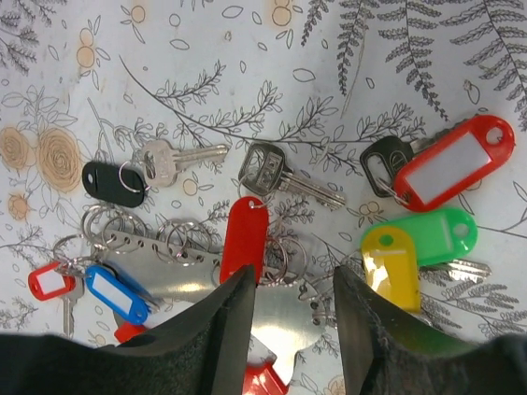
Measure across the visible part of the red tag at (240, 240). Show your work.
Real span: about 1.9 cm
Endpoints: (225, 238), (265, 244)
Apparent span = sqrt((265 - 225)^2 + (244 - 238)^2) = 40 px
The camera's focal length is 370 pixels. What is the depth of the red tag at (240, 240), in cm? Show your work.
Distance = focal length * real span / apparent span = 370 * 1.9 / 40 = 17.6 cm
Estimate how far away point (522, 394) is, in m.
0.03
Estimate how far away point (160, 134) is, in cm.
19.2
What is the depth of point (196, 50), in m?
0.17
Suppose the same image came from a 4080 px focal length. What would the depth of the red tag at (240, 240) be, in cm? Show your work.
Distance = focal length * real span / apparent span = 4080 * 1.9 / 40 = 193.8 cm
